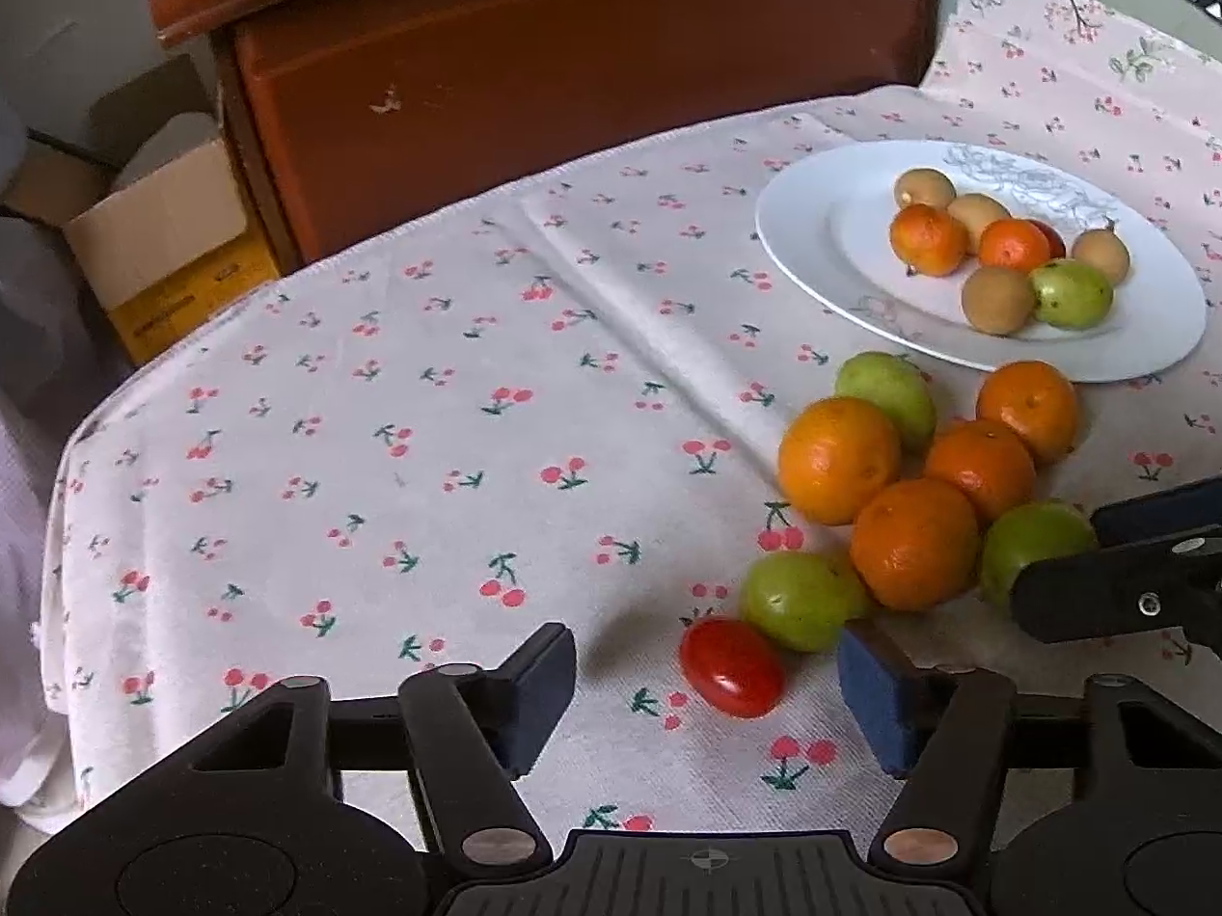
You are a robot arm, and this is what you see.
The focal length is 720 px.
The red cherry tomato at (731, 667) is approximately 0.027 meters in width.
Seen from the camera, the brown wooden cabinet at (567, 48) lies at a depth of 0.323 meters.
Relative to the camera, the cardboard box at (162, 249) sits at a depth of 0.347 meters.
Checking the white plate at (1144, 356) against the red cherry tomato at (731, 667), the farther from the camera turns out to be the white plate.
